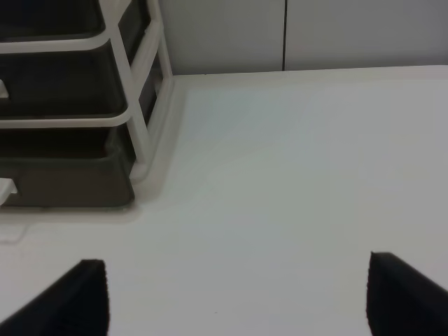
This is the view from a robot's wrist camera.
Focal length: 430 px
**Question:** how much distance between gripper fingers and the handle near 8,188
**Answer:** 0.414 m

